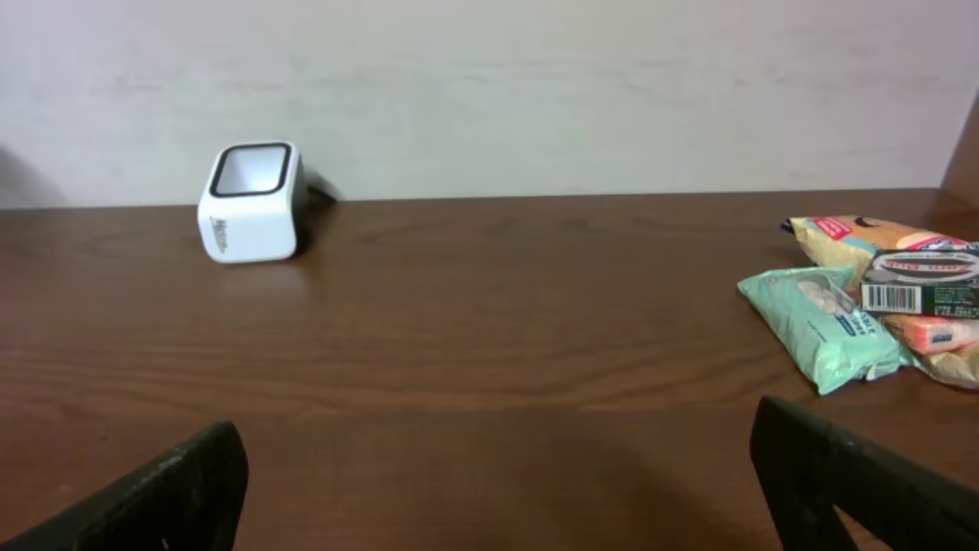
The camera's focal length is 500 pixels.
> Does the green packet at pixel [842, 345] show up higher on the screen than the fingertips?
Yes
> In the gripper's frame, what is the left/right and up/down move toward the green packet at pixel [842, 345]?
Right: 23.2 centimetres, down: 10.5 centimetres
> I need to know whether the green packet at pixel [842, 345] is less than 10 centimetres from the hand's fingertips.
No
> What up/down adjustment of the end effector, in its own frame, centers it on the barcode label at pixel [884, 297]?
Down: 8.0 centimetres
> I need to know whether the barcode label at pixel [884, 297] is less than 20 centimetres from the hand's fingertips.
No
